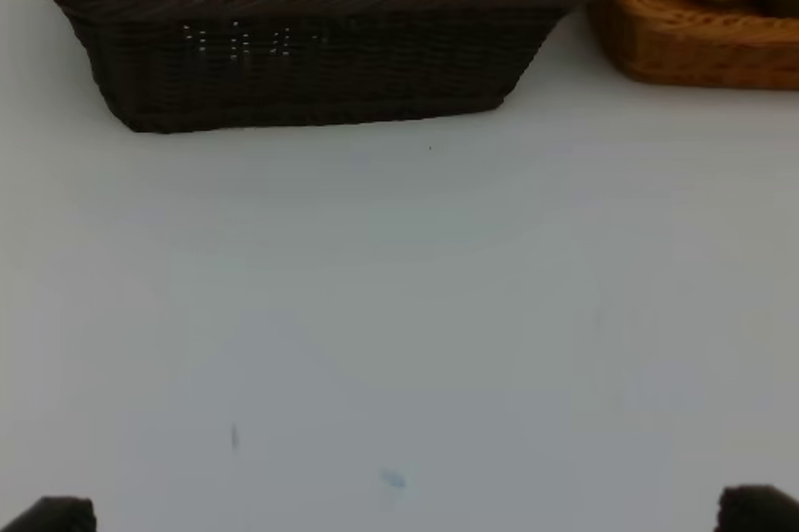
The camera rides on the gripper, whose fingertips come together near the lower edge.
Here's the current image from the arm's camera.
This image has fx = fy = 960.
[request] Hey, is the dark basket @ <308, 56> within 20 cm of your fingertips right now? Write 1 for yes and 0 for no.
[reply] 0
